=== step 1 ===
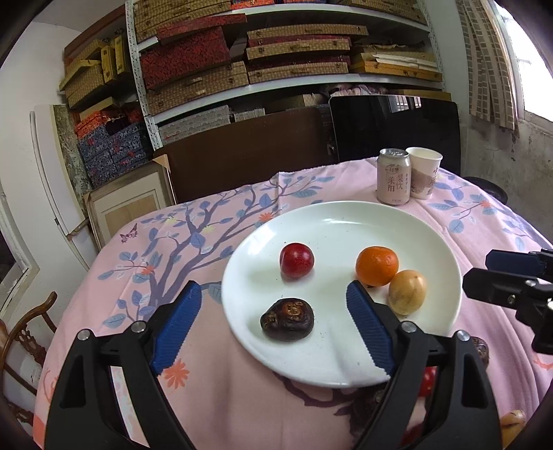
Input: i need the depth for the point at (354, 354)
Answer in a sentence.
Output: The point at (354, 354) lies at roughly 14.6 cm from the camera.
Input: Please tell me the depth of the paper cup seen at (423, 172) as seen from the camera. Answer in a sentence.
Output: The paper cup seen at (423, 172) has a depth from the camera of 29.7 cm.
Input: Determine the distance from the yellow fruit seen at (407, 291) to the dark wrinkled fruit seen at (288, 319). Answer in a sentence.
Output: Measured in 3D, the distance from the yellow fruit seen at (407, 291) to the dark wrinkled fruit seen at (288, 319) is 10.7 cm.
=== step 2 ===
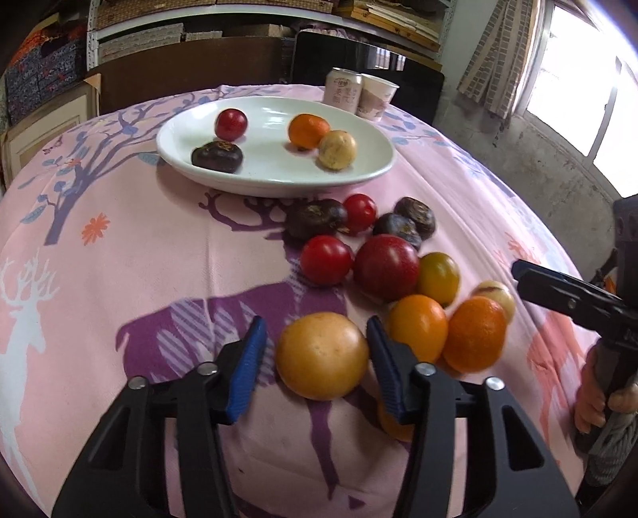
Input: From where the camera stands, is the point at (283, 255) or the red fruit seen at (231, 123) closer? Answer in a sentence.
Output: The nearer to the camera, of the point at (283, 255) and the red fruit seen at (231, 123), is the point at (283, 255).
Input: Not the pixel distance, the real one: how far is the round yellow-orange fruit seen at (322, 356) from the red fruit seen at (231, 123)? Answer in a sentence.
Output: From the round yellow-orange fruit seen at (322, 356) to the red fruit seen at (231, 123) it is 24.4 cm.
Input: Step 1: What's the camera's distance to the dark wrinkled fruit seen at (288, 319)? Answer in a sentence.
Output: The scene depth at the dark wrinkled fruit seen at (288, 319) is 16.8 cm.
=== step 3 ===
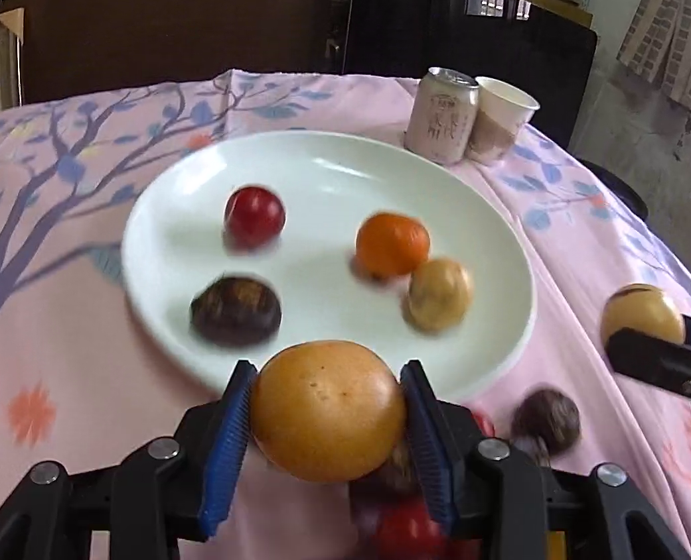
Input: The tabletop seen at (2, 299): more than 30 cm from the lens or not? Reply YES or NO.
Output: NO.
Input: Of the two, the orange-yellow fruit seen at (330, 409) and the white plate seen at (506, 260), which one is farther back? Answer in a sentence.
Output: Between the orange-yellow fruit seen at (330, 409) and the white plate seen at (506, 260), the object deeper in the scene is the white plate.
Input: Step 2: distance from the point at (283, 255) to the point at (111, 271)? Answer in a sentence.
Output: From the point at (283, 255) to the point at (111, 271) it is 12.5 cm.
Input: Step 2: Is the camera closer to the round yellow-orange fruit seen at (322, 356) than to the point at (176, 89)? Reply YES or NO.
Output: YES.
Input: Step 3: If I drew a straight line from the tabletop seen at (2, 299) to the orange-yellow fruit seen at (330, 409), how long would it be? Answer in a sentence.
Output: As the crow flies, the tabletop seen at (2, 299) to the orange-yellow fruit seen at (330, 409) is 23.8 cm.
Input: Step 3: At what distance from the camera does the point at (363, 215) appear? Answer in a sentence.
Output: Looking through the camera, the point at (363, 215) is about 31.1 cm away.
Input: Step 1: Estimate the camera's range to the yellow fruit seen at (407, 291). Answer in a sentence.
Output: The yellow fruit seen at (407, 291) is at a depth of 15.1 cm.
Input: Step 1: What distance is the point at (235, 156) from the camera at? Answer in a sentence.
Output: The distance from the camera to the point at (235, 156) is 102.7 cm.
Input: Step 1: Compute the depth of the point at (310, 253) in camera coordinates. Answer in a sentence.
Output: The camera's distance to the point at (310, 253) comes out to 23.0 cm.
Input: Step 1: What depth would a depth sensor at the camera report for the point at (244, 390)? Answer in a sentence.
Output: The camera is separated from the point at (244, 390) by 14.2 cm.
